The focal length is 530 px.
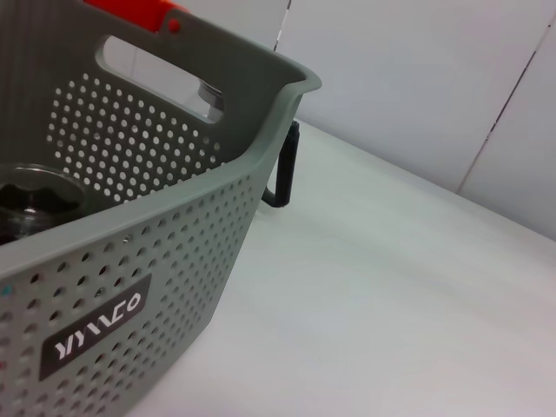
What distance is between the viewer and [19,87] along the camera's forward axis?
1.337 ft

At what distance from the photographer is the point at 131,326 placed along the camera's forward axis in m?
0.238

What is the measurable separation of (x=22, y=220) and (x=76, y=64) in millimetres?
129

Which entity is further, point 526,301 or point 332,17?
point 332,17

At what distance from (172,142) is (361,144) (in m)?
0.598

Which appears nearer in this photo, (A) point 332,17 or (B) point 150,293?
(B) point 150,293

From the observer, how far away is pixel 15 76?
1.323 feet

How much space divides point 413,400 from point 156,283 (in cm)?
24.0

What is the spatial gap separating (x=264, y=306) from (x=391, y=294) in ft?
0.490

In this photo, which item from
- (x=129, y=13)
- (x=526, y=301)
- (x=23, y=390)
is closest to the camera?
(x=23, y=390)

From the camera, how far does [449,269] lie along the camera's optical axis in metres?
0.607

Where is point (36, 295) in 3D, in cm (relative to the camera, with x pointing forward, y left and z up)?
(16.7, 7.4, -2.6)

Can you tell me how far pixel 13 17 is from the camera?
384 millimetres

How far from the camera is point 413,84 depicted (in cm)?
87.5

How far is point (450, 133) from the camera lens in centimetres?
87.9

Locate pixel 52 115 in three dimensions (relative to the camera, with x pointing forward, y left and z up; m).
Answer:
(0.419, 0.173, 0.076)

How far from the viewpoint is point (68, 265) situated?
6.84 inches

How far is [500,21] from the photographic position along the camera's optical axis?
2.633ft

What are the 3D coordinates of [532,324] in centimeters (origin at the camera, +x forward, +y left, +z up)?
(56.0, -27.2, -11.8)

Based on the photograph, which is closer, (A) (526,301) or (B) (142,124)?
(B) (142,124)

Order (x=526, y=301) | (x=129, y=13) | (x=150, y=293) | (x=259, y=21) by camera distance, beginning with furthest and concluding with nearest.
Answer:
1. (x=259, y=21)
2. (x=526, y=301)
3. (x=129, y=13)
4. (x=150, y=293)

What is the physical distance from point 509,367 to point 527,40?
21.25 inches

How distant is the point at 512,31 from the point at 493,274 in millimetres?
393
